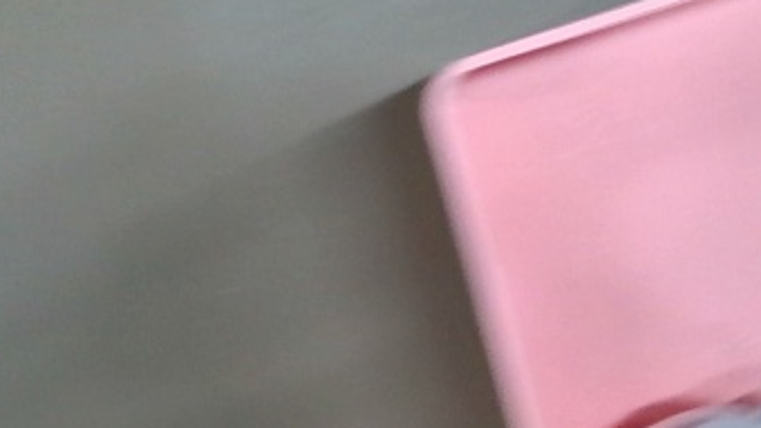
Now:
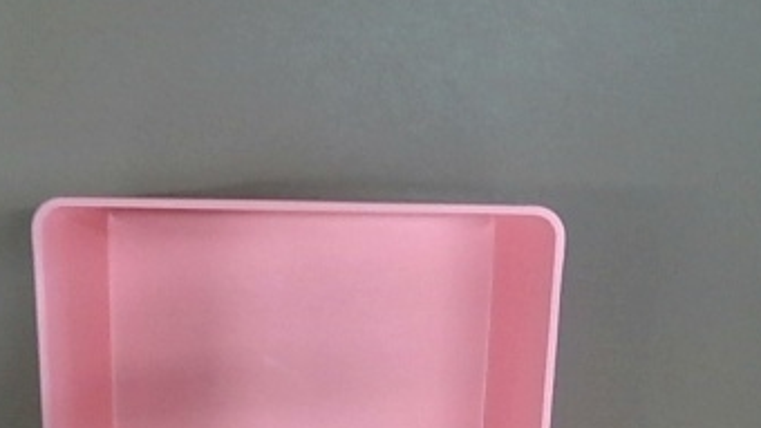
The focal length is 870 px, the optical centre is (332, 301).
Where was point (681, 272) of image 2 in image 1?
out of view
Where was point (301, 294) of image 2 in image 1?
[706, 115]
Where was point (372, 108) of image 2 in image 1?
out of view
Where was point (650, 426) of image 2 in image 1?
out of view
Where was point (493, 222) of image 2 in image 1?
out of view
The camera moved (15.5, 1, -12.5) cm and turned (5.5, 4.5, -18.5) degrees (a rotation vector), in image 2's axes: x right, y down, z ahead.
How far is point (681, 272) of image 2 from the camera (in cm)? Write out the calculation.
Match in image 1: out of view, so can't triangulate
Depth by eye ≈ 49.7 cm
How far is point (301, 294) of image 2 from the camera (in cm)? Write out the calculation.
Match in image 1: (706, 115)
Lens distortion: small
Corrected for the turn = (706, 115) rotated by (-5.5, -4.5, 18.5) degrees = (650, 316)
Parallax in x = 650 − 301 = 349 px
Pixels from centre = 650 − 332 = 318 px
Depth = (focal length × move right − pixels from centre × move ahead) / parallax = (870 × 15.5 − 318 × (-12.5)) / 349 = (13485 − (-3975)) / 349 = 17460 / 349 = 50.0 cm
